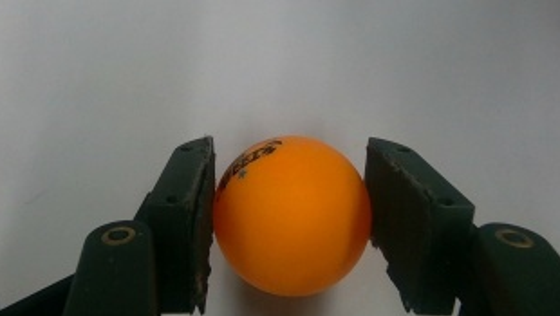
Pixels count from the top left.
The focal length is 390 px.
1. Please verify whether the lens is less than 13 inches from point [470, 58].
yes
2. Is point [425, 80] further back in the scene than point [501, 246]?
yes
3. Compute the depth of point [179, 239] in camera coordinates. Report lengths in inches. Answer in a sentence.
Looking through the camera, point [179, 239] is about 2.7 inches away.
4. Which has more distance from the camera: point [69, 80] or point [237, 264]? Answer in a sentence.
For point [237, 264] versus point [69, 80], the deeper object is point [69, 80].
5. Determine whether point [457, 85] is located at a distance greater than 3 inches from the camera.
yes
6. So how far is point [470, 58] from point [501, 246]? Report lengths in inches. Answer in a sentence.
In the real scene, point [470, 58] and point [501, 246] are separated by 3.9 inches, point to point.
